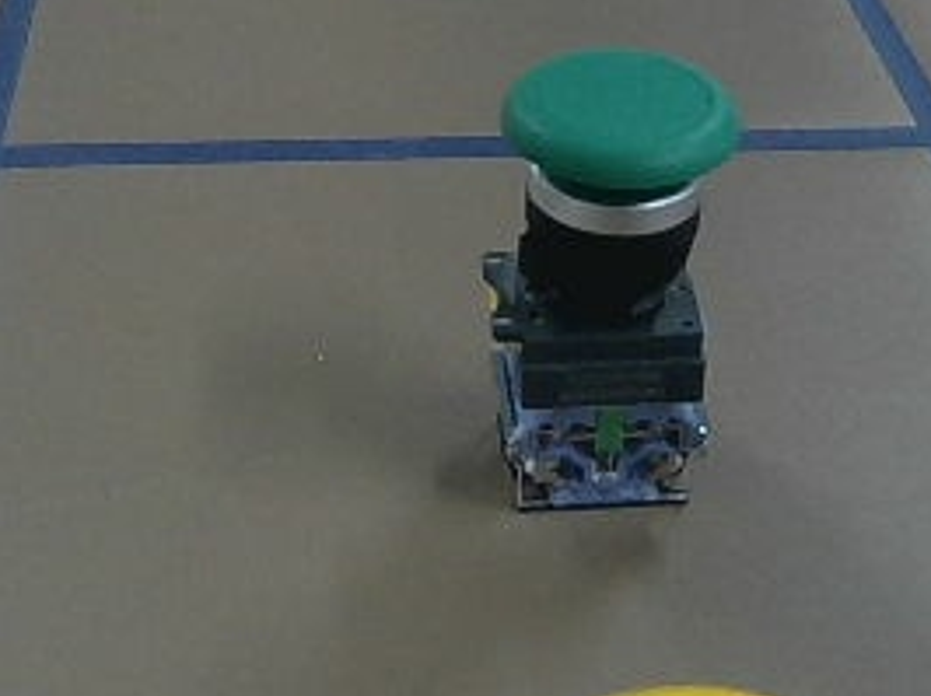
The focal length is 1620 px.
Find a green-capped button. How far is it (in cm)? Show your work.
Position in the image: (617, 120)
Endpoints: (505, 124), (740, 124)
Span in pixels = 740 - 505 = 235 px
True span ~ 3.8 cm
Distance = focal length * true span / span in pixels = 1620 * 3.8 / 235 = 26.2 cm
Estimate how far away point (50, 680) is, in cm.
26.4
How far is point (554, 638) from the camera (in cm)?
27.6
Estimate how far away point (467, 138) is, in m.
0.402
